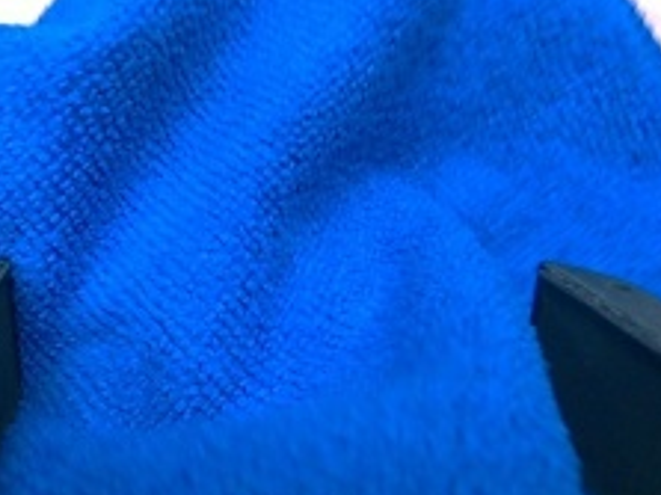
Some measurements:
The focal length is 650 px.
the blue cloth seen at x=286, y=182 depth estimate - 10 centimetres
Euclidean the blue cloth seen at x=286, y=182–the point at x=54, y=137 - 4 centimetres
the point at x=10, y=259 z distance from camera - 9 centimetres
farther object (the point at x=588, y=81 | the point at x=108, y=410) - The point at x=588, y=81
